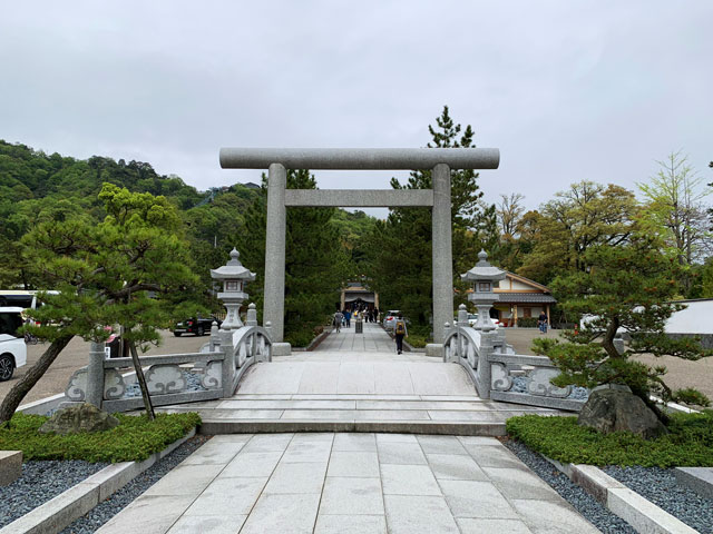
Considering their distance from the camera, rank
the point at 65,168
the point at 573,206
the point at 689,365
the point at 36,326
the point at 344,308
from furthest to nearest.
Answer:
the point at 65,168 > the point at 344,308 > the point at 573,206 > the point at 689,365 > the point at 36,326

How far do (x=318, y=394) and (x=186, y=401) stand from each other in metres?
2.15

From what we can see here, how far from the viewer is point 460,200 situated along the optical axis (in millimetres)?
16266

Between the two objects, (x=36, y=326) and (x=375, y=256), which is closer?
(x=36, y=326)

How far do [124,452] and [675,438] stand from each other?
226 inches

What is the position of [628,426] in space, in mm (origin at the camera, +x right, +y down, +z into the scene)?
(3019, 1772, 4711)

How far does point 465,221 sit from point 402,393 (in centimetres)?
1027

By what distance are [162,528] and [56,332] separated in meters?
2.69

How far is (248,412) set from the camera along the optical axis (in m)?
6.38

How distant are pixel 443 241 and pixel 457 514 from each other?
401 inches

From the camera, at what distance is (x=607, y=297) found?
4750mm

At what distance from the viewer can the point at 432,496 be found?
12.3ft

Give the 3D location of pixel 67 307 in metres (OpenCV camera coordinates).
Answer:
(-3.10, 0.44, 4.56)

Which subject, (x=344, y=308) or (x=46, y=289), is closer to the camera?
(x=46, y=289)

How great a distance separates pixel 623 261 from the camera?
5.00 m

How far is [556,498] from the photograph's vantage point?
3.82 m

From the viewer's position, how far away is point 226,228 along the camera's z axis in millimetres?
50594

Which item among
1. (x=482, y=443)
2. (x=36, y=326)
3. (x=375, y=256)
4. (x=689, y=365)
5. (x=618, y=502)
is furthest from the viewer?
(x=375, y=256)

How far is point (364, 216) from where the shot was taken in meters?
66.2

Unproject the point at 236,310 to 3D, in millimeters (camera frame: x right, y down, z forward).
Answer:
(-2980, 1095, 10578)

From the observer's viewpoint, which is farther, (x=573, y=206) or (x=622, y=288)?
(x=573, y=206)

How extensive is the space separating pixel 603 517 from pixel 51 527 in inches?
166

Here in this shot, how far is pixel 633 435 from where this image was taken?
4.59m
